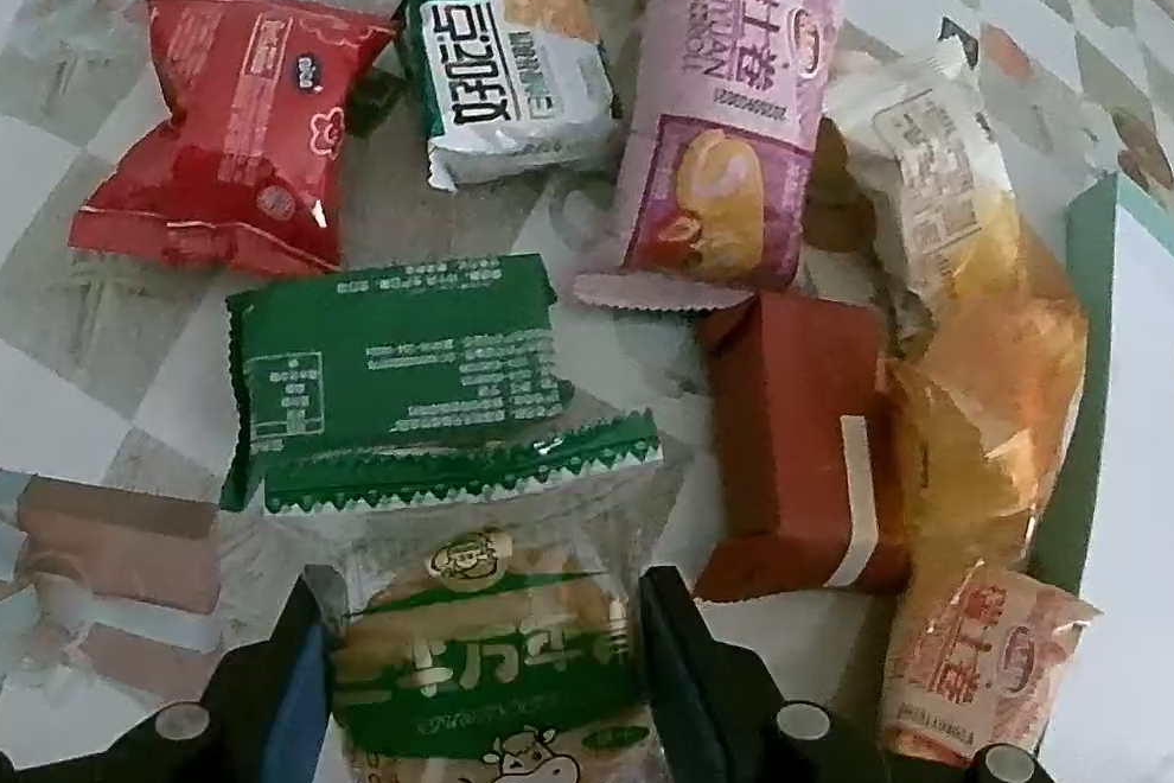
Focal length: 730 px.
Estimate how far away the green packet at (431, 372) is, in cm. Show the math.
Actual size ≈ 7.0 cm
Edges: (236, 400), (553, 356)
Apparent size = √((553 - 236)² + (400 - 356)²) = 320 px
Depth = focal length · actual size / apparent size = 730 · 7.0 / 320 = 16.0 cm
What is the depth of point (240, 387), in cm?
15.5
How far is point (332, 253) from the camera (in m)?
0.176
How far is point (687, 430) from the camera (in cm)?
18.3
